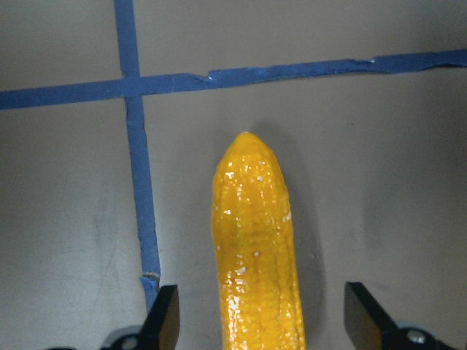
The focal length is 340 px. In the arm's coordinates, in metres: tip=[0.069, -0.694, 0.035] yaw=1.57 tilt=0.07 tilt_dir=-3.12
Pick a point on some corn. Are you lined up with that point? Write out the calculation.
Corn: at (255, 240)
Where the gripper would land: (260, 299)
Gap right in the picture ≈ -0.002 m
Gap up in the picture ≈ 0.029 m
Picture right, in the arm's axes = (cos(yaw), sin(yaw)) = (cos(1.57), sin(1.57)) = (0.001, 1.000)
Picture up, in the arm's axes = (-sin(yaw), cos(yaw)) = (-1.000, 0.001)
Move = gap right × picture right + gap up × picture up = -0.002 × (0.001, 1.000) + 0.029 × (-1.000, 0.001) = (-0.029, -0.002) m
New position = tip + move = (0.069, -0.694) + (-0.029, -0.002) = (0.040, -0.696) m
Distance to move = √((-0.029)² + (-0.002)²) = 0.029 m
Lined up (within 0.02 m)? 0.029 ≥ 0.02, so no
